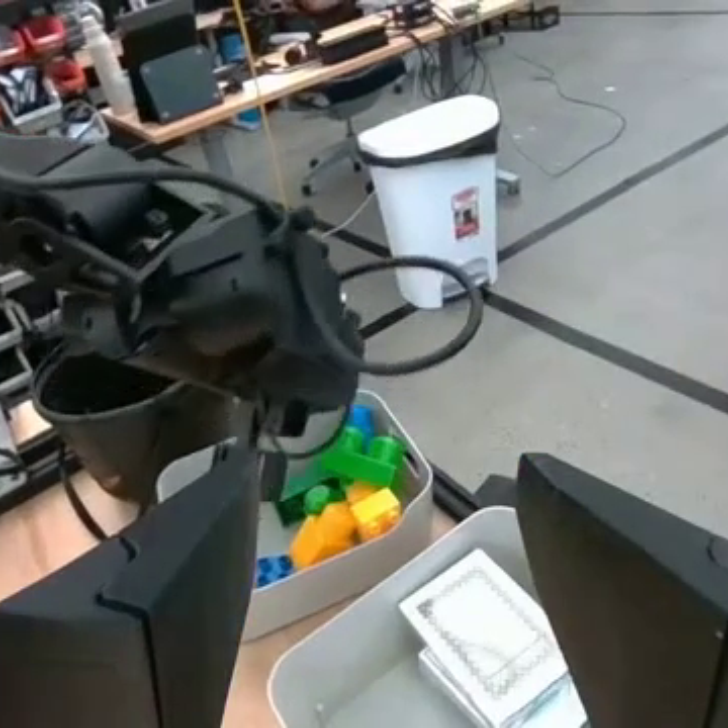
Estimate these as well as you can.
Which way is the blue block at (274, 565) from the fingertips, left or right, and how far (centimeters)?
5.0 cm left
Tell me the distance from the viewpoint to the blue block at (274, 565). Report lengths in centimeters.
49.9 cm
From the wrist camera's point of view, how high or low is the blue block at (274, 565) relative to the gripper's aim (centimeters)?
26.1 cm down
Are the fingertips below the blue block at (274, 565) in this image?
no
